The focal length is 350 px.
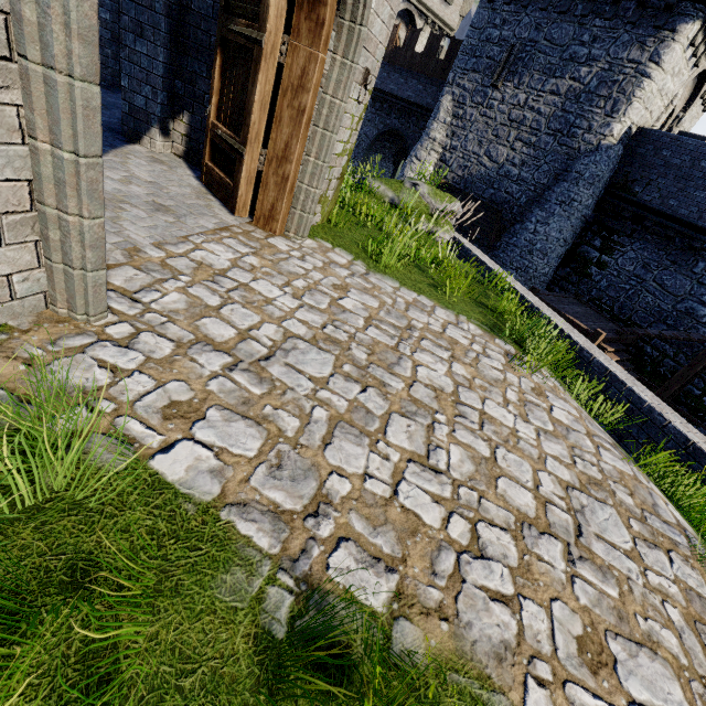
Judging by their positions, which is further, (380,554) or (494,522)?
(494,522)

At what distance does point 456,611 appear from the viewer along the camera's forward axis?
1896 mm

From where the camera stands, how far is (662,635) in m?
2.22

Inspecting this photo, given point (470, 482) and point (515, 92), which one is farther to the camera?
point (515, 92)

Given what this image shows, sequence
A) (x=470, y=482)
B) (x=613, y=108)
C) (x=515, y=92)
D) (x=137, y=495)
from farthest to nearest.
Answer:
(x=515, y=92) → (x=613, y=108) → (x=470, y=482) → (x=137, y=495)

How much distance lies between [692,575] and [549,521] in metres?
1.27

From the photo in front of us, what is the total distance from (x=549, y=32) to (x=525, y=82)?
6.18 ft

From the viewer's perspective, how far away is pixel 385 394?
315cm

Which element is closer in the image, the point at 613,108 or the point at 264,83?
the point at 264,83

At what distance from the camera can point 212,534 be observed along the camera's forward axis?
5.75ft

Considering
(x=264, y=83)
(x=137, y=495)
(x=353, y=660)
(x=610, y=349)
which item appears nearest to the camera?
(x=353, y=660)

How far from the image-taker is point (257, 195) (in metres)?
5.21

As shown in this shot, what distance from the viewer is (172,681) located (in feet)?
4.32

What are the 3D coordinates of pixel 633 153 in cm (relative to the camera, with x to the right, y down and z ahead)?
(1237, -877, 1555)

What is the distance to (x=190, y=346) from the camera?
107 inches

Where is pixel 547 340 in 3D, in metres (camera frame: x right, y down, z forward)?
(2.94, -0.19, 5.33)

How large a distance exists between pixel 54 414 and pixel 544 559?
304 centimetres

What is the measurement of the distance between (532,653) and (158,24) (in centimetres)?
823

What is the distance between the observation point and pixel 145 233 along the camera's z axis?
12.5 feet

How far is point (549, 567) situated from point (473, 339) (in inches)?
118

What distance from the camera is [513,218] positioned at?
59.7ft

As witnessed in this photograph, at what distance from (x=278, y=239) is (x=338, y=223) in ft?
5.82

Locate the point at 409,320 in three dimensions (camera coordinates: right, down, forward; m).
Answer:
(0.73, -0.42, 4.56)
